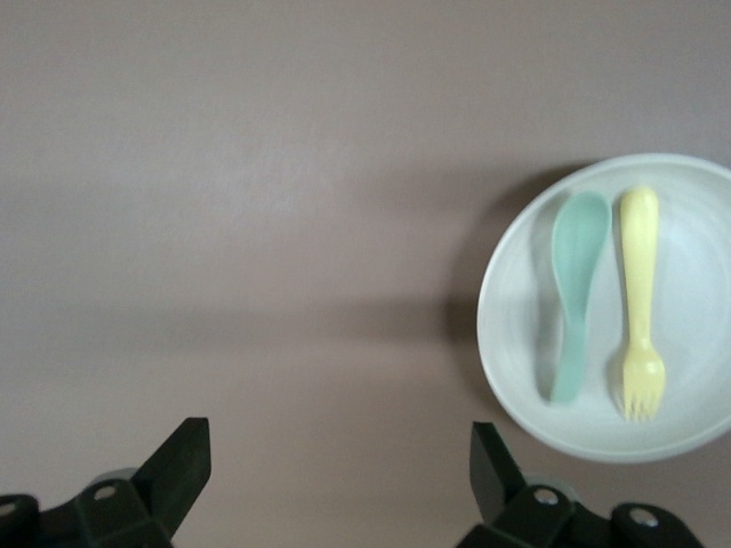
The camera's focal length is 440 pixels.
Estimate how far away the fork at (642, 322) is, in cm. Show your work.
Real size ≈ 16.3 cm
Opposite edges: (641, 186), (644, 419)
Apparent size = √((644 − 641)² + (419 − 186)²) = 233 px
Distance from the camera = focal length × real size ÷ apparent size = 440 × 16.3 ÷ 233 = 30.8 cm
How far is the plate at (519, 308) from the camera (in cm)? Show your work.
Real size ≈ 20.2 cm
Opposite edges: (604, 161), (604, 460)
Apparent size = 460 − 161 = 299 px
Distance from the camera = focal length × real size ÷ apparent size = 440 × 20.2 ÷ 299 = 29.7 cm
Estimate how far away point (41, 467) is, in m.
0.349
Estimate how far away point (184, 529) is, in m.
0.355
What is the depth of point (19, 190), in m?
0.305
